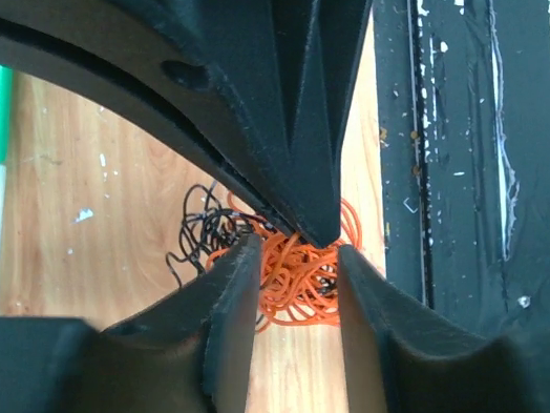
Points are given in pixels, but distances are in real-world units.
the spot at pixel (411, 238)–the spot at pixel (415, 150) distance: 7.1 cm
dist the spot at pixel (156, 112) to the spot at pixel (161, 247): 25.6 cm
dist the spot at pixel (512, 77) to the spot at pixel (397, 197): 14.1 cm
farther of the spot at pixel (415, 150) and the spot at pixel (204, 147): the spot at pixel (415, 150)
closer to camera (the spot at pixel (512, 77) vs the spot at pixel (156, 112)): the spot at pixel (156, 112)
the spot at pixel (161, 247) camera range: 34.4 cm
